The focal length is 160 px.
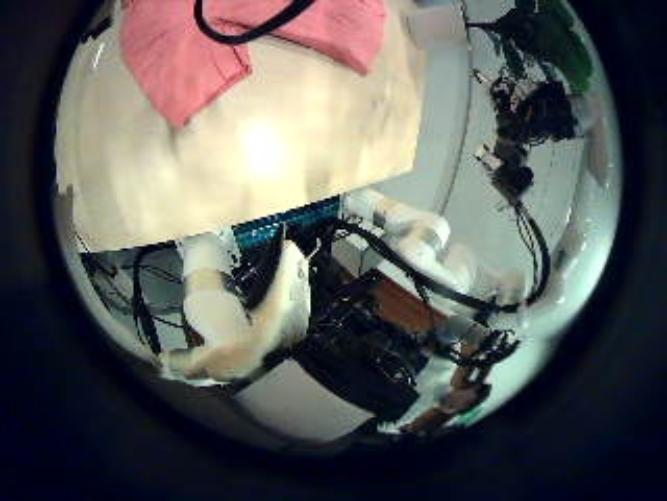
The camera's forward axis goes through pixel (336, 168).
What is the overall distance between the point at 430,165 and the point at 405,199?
357mm

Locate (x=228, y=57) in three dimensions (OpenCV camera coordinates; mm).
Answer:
(-163, -169, 174)

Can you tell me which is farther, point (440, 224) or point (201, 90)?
point (440, 224)

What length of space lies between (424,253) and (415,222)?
3.62 inches

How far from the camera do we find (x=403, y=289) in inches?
46.29

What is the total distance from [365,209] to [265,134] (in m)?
0.338

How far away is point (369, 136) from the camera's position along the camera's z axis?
1.461ft

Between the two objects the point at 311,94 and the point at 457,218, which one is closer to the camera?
the point at 311,94

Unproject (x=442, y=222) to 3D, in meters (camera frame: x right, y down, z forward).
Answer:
(0.263, 0.131, 0.330)

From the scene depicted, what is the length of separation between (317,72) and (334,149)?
6.94 inches

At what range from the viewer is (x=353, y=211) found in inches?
19.71

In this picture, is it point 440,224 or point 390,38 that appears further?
point 390,38

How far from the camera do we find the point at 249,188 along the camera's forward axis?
271 mm

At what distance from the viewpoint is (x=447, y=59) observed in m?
0.774

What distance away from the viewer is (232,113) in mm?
216

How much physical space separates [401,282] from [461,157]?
4.069 ft

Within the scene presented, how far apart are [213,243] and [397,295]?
1.590m

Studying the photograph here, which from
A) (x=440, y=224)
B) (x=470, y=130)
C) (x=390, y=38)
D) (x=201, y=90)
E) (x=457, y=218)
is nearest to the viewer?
(x=201, y=90)

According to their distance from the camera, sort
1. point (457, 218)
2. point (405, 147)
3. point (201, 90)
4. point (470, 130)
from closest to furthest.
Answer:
1. point (201, 90)
2. point (405, 147)
3. point (470, 130)
4. point (457, 218)

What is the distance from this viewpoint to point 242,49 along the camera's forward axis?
171mm

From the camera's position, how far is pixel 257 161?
26.8cm

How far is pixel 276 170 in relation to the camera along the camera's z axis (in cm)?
29.6

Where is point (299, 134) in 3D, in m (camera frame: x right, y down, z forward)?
(-0.073, -0.068, 0.306)
